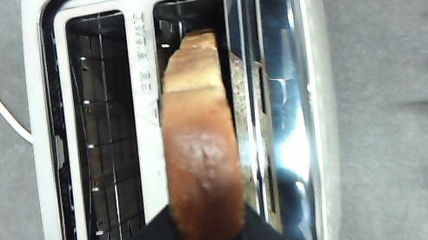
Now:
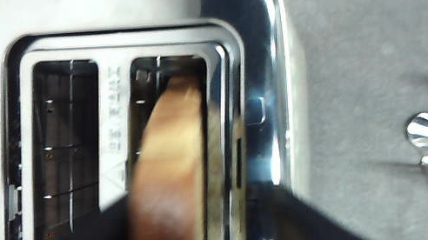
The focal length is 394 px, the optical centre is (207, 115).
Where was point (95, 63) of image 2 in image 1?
[120, 14]
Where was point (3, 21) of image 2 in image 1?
out of view
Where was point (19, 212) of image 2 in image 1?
[66, 162]
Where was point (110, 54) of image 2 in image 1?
[133, 2]
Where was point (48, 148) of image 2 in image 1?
[86, 101]
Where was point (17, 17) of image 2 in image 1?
out of view
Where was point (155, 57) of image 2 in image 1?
[175, 0]
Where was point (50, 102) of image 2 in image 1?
[83, 59]
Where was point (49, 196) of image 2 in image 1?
[91, 146]
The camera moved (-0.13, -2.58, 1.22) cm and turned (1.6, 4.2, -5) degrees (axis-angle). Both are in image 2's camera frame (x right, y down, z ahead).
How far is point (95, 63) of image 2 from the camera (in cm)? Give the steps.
Same point in image 1: (120, 14)
Lens distortion: small
With the camera's turn undone = (120, 14) rotated by (-1.6, -4.2, 5) degrees = (99, 15)
Shift in y = 15 - 63 = -48 px
Pixels from centre = 15 - 115 = -100 px
Depth = (focal length * move down - pixels from centre * move ahead) / shift = (394 * (-2.58) - (-100) * 1.22) / (-48) = (-1016.52 - (-122)) / (-48) = -894.52 / (-48) = 18.6 cm
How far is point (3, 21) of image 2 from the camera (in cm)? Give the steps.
Same point in image 1: out of view, so can't triangulate
Depth ~ 19.7 cm
